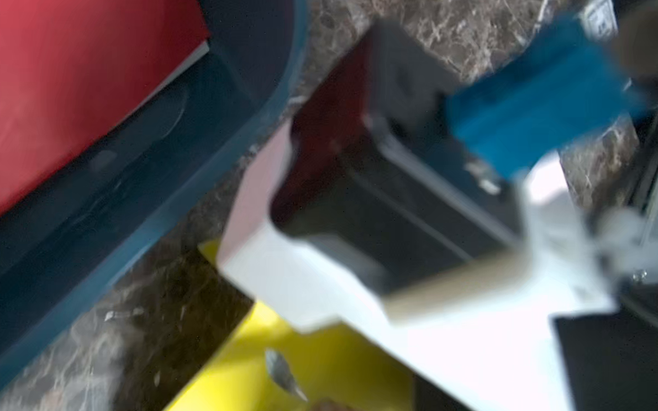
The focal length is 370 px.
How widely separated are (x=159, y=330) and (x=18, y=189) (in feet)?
0.248

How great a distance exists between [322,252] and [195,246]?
0.367ft

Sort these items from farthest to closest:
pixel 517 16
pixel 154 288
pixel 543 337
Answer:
pixel 517 16 → pixel 154 288 → pixel 543 337

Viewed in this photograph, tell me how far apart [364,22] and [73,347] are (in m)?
0.229

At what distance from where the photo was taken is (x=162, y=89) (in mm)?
155

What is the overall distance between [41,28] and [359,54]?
112 mm

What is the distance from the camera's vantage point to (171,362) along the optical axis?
14.7 centimetres

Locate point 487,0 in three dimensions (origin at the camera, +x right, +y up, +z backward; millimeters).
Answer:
(114, 146, -341)

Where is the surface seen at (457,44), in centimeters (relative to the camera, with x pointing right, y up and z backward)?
(8.6, 10.7, -31.0)

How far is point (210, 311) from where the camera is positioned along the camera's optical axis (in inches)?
6.36

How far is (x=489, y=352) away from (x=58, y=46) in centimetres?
15.0

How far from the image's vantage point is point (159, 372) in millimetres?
143

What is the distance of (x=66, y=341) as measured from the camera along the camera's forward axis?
4.74 inches

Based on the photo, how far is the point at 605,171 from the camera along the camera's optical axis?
1.550 ft

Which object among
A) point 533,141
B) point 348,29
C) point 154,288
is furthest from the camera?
point 348,29

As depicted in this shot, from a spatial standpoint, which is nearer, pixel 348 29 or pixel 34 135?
pixel 34 135

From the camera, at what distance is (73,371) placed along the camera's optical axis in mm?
121

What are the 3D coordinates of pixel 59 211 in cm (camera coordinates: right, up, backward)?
(-10.2, -0.1, -12.3)

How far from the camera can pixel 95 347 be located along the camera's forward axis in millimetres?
127

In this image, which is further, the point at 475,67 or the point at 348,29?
the point at 475,67

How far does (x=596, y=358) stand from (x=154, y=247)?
0.141 metres

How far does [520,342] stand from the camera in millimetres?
89
